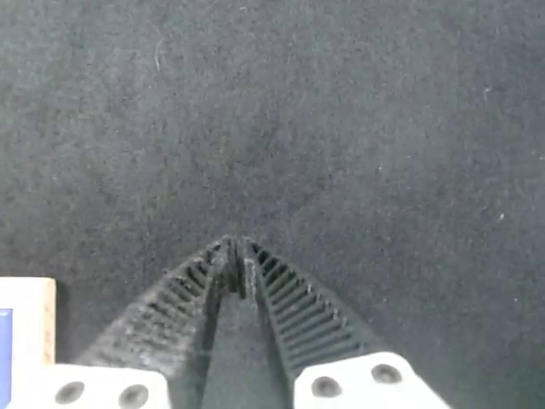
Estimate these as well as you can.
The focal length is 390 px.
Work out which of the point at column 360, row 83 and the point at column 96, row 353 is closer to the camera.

The point at column 96, row 353

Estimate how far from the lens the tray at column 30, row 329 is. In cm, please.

Approximately 13.6cm

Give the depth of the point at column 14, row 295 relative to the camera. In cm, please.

Approximately 13.7cm

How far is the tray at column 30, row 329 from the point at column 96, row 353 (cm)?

Approximately 7.3cm

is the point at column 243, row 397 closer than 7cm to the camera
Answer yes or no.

No

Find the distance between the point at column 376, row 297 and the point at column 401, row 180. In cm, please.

Approximately 4.4cm

